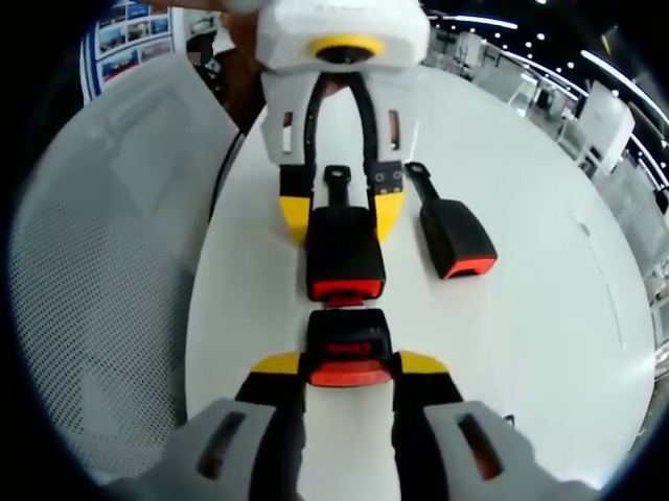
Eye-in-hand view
- the spot at pixel (x=466, y=147) distance from viewpoint: 29 cm
- the spot at pixel (x=498, y=188)/the spot at pixel (x=299, y=378) farther from lens: the spot at pixel (x=498, y=188)
- the spot at pixel (x=509, y=312) depth: 15 cm
- the spot at pixel (x=191, y=223) distance from lens: 19 cm
- the spot at pixel (x=390, y=185) observed depth: 14 cm
